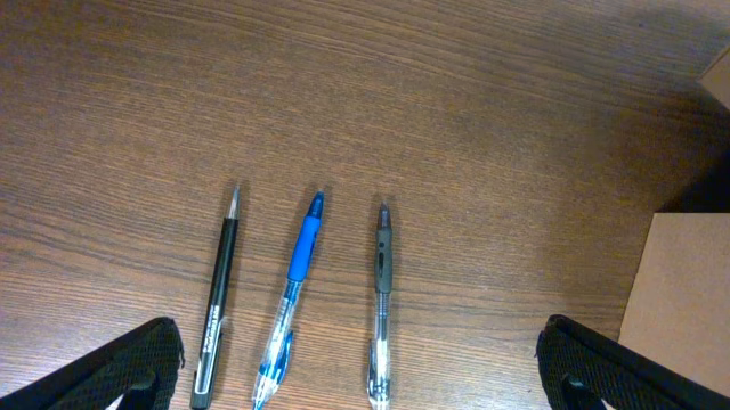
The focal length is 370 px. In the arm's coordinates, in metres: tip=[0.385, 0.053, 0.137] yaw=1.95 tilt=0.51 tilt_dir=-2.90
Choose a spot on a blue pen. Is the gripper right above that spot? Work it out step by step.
Blue pen: pixel (290, 298)
Where the gripper would land: (346, 268)
Gap right in the image ≈ -0.034 m
Gap up in the image ≈ -0.019 m
Image right, in the arm's axes = (cos(yaw), sin(yaw)) = (cos(1.95), sin(1.95)) = (-0.370, 0.929)
Image up, in the arm's axes = (-sin(yaw), cos(yaw)) = (-0.929, -0.370)
Move = gap right × image right + gap up × image up = -0.034 × (-0.370, 0.929) + (-0.019) × (-0.929, -0.370) = (0.030, -0.025) m
New position = tip + move = (0.385, 0.053) + (0.030, -0.025) = (0.415, 0.028) m
Length of the move = √(0.030² + (-0.025)²) = 0.039 m
Lined up (within 0.02 m)? 0.039 ≥ 0.02, so no
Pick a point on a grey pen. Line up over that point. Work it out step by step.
Grey pen: pixel (382, 306)
Where the gripper would land: (346, 268)
Gap right in the image ≈ 0.024 m
Gap up in the image ≈ -0.024 m
Image right, in the arm's axes = (cos(yaw), sin(yaw)) = (cos(1.95), sin(1.95)) = (-0.370, 0.929)
Image up, in the arm's axes = (-sin(yaw), cos(yaw)) = (-0.929, -0.370)
Move = gap right × image right + gap up × image up = 0.024 × (-0.370, 0.929) + (-0.024) × (-0.929, -0.370) = (0.013, 0.031) m
New position = tip + move = (0.385, 0.053) + (0.013, 0.031) = (0.398, 0.084) m
Length of the move = √(0.013² + 0.031²) = 0.034 m
Lined up before moving (within 0.02 m)? 0.034 ≥ 0.02, so no
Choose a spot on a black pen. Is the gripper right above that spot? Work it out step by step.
Black pen: pixel (220, 298)
Where the gripper would land: (346, 268)
Gap right in the image ≈ -0.076 m
Gap up in the image ≈ -0.018 m
Image right, in the arm's axes = (cos(yaw), sin(yaw)) = (cos(1.95), sin(1.95)) = (-0.370, 0.929)
Image up, in the arm's axes = (-sin(yaw), cos(yaw)) = (-0.929, -0.370)
Move = gap right × image right + gap up × image up = -0.076 × (-0.370, 0.929) + (-0.018) × (-0.929, -0.370) = (0.045, -0.064) m
New position = tip + move = (0.385, 0.053) + (0.045, -0.064) = (0.430, -0.011) m
Length of the move = √(0.045² + (-0.064)²) = 0.078 m
Lined up (within 0.02 m)? 0.078 ≥ 0.02, so no
